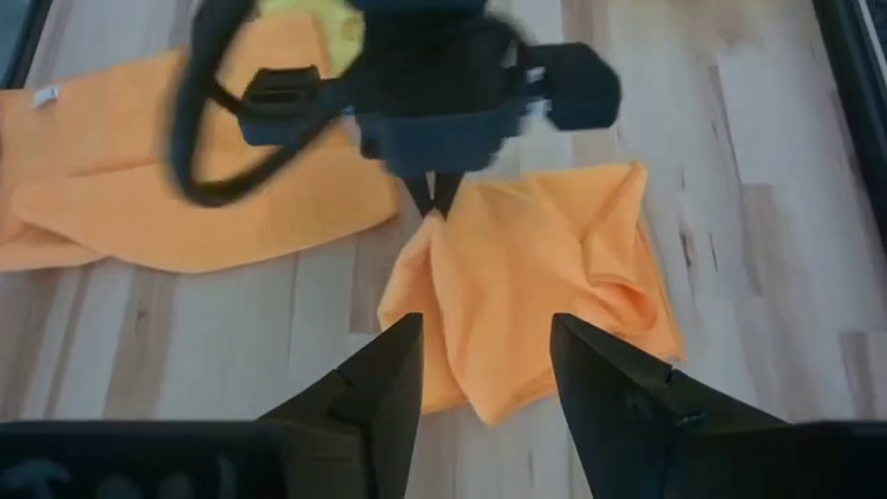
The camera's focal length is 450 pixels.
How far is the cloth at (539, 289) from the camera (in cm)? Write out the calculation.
Actual size ≈ 20.8 cm
Endpoints: (381, 323), (655, 265)
Size in the image = √((655 - 381)² + (323 - 265)²) = 280 px
Distance from the camera = focal length · actual size / size in the image = 450 · 20.8 / 280 = 33.4 cm
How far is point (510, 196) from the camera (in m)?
0.34
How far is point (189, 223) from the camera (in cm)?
34.8
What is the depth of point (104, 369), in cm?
33.3
